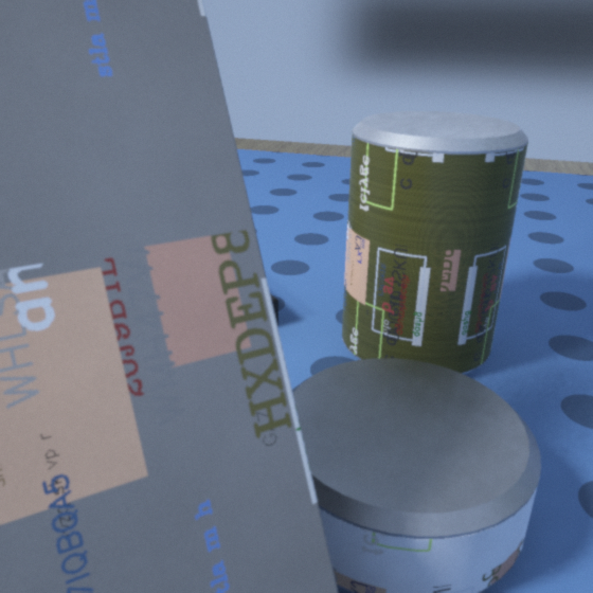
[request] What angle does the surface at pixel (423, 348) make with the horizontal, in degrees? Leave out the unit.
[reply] 90
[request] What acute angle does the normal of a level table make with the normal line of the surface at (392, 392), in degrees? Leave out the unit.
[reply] 0
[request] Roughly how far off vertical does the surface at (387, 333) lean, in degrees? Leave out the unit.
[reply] 0
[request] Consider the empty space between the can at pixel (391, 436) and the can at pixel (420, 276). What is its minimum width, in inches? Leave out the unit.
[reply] 1.3
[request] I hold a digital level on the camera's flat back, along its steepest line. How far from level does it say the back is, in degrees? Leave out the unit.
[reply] 64
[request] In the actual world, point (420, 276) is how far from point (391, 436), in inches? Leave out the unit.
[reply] 3.3
